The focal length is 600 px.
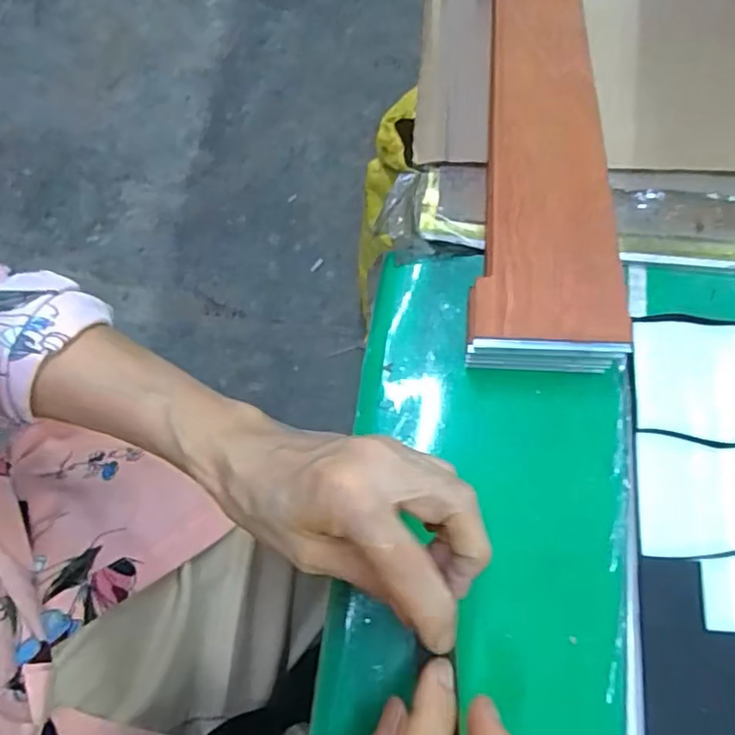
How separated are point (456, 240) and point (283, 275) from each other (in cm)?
80.3

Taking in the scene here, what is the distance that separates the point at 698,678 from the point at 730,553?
0.06m

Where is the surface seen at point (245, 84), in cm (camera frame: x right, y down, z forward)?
(-25.2, -59.7, 126.4)

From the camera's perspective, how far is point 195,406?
0.947 ft

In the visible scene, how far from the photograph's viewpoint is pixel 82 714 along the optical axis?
32.7cm

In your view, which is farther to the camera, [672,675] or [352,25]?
[352,25]

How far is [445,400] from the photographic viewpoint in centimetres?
33.8

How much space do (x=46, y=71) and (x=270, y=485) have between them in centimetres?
143.1

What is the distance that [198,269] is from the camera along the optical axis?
3.744 ft

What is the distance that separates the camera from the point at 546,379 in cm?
32.9

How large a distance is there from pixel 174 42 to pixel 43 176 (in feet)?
1.32

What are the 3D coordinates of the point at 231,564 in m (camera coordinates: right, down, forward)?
(-0.091, 0.134, 0.432)

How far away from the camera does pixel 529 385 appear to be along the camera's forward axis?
0.33m

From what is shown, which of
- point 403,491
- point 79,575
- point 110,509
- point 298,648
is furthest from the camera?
point 298,648

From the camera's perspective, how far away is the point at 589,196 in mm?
301

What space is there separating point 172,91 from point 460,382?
127.5cm

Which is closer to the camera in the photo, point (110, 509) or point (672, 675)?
point (672, 675)

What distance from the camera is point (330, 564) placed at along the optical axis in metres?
0.25

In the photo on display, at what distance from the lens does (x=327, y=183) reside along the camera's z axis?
46.85 inches

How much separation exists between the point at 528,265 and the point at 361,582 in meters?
0.17

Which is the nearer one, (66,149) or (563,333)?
(563,333)

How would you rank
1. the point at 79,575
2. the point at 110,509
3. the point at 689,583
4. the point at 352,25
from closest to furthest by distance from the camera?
the point at 689,583, the point at 79,575, the point at 110,509, the point at 352,25

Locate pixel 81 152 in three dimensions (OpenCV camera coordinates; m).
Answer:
(-0.569, -0.436, 1.254)
